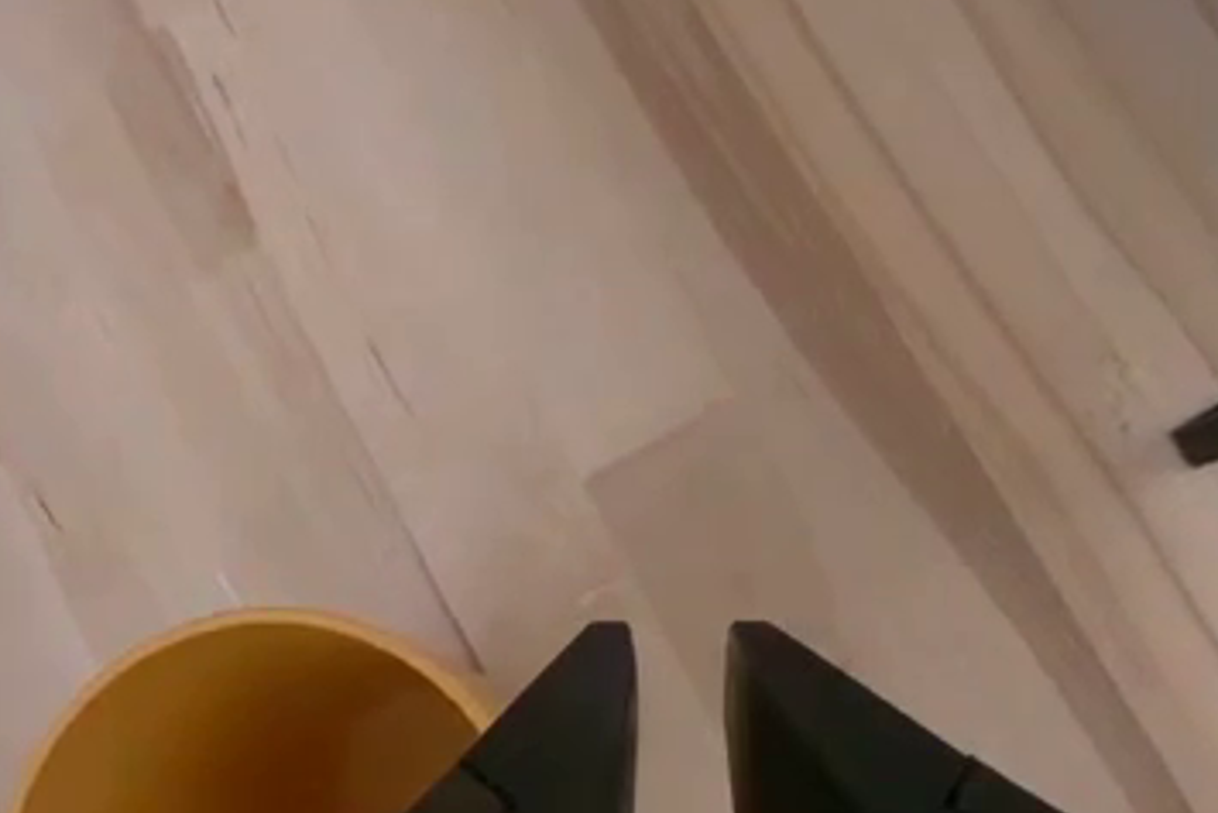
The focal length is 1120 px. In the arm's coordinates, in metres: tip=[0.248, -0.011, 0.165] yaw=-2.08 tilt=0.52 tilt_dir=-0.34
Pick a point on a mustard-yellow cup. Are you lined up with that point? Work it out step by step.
Mustard-yellow cup: pixel (241, 759)
Where the gripper would land: (696, 653)
Offset right in the picture ≈ -0.095 m
Offset up in the picture ≈ -0.022 m
Picture right, in the arm's axes = (cos(yaw), sin(yaw)) = (cos(-2.08), sin(-2.08)) = (-0.487, -0.873)
Picture up, in the arm's axes = (-sin(yaw), cos(yaw)) = (0.873, -0.487)
Move = offset right × picture right + offset up × picture up = -0.095 × (-0.487, -0.873) + (-0.022) × (0.873, -0.487) = (0.027, 0.094) m
Target = tip + move = (0.248, -0.011) + (0.027, 0.094) = (0.275, 0.083) m
Distance to move = √(0.027² + 0.094²) = 0.098 m
Lined up (within 0.02 m)? 0.098 ≥ 0.02, so no
